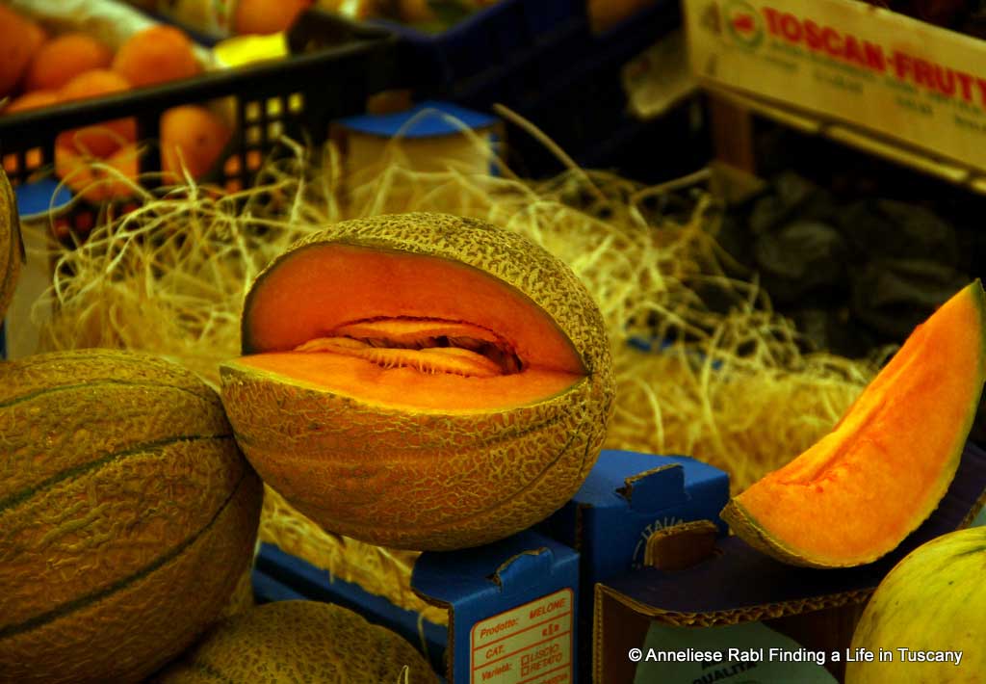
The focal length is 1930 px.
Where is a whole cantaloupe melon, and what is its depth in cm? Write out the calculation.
Location: (422, 382)
Edges: (223, 364), (611, 397)
Apparent size = √((611 − 223)² + (397 − 364)²) = 389 px
Real size ≈ 16.5 cm
Distance = focal length × real size ÷ apparent size = 1930 × 16.5 ÷ 389 = 81.9 cm
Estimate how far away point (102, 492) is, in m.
0.81
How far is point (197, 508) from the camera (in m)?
0.84
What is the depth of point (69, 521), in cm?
80.2
